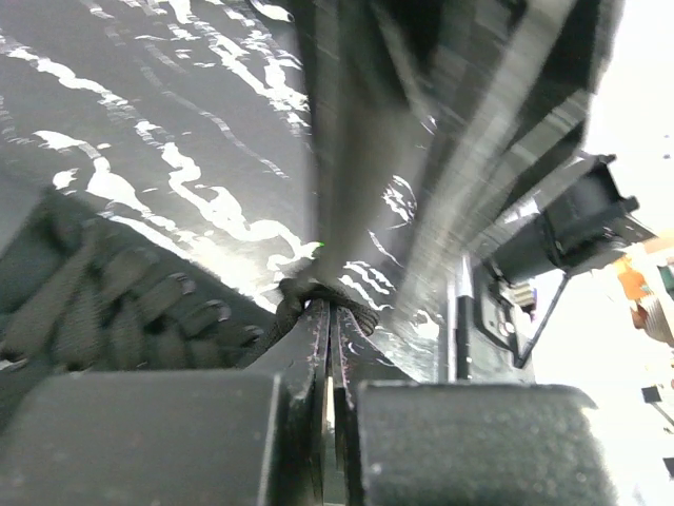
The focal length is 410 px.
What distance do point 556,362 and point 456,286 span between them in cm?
18.7

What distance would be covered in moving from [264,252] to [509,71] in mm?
187

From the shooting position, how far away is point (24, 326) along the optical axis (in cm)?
11.6

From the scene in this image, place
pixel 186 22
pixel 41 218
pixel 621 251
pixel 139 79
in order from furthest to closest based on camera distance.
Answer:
1. pixel 621 251
2. pixel 186 22
3. pixel 139 79
4. pixel 41 218

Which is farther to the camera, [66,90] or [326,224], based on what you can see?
[66,90]

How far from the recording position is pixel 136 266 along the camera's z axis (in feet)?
0.450

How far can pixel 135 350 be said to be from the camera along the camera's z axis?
13.0 centimetres

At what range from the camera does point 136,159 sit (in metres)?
0.211

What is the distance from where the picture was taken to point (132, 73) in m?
0.230

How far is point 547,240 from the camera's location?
0.384m

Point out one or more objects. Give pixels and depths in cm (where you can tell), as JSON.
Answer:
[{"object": "black lace", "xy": [308, 294]}, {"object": "sneaker", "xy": [105, 311], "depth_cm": 13.0}]

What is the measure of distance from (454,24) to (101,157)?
182mm

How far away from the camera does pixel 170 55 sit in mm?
254

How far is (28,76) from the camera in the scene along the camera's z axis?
0.189m

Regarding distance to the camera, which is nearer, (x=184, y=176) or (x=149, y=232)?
(x=149, y=232)

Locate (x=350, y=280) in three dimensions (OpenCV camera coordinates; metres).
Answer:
(0.008, 0.017, 0.289)

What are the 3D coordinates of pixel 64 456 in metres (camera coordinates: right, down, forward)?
(-0.021, 0.015, 0.030)

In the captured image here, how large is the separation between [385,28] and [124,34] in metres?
0.213
